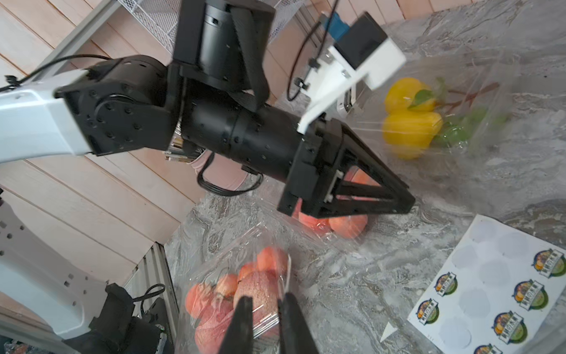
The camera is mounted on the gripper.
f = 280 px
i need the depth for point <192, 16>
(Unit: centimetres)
Close to 17.7 centimetres.
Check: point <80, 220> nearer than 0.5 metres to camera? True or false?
False.
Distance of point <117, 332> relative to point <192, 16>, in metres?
0.426 metres
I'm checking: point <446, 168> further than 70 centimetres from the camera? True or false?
False.
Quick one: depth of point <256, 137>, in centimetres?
Close to 21.1 centimetres.
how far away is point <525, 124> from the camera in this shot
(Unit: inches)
Maybe 12.2 inches.
